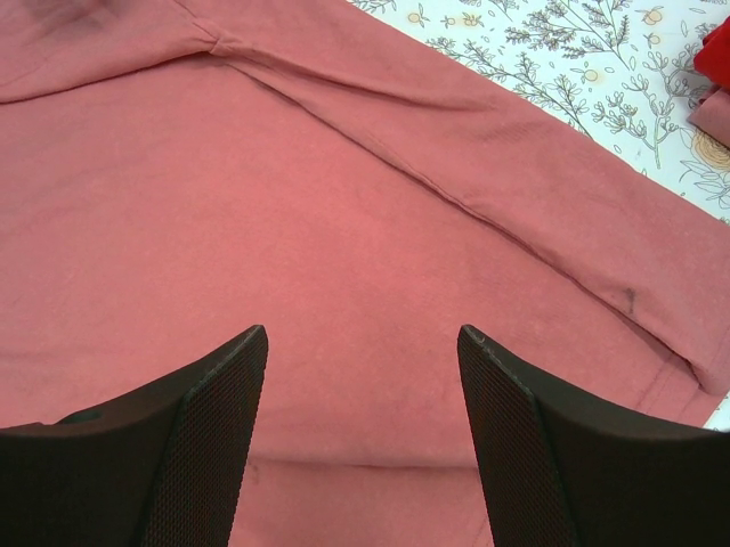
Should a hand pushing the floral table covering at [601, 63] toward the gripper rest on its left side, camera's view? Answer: No
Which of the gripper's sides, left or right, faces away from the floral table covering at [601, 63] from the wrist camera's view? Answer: Left
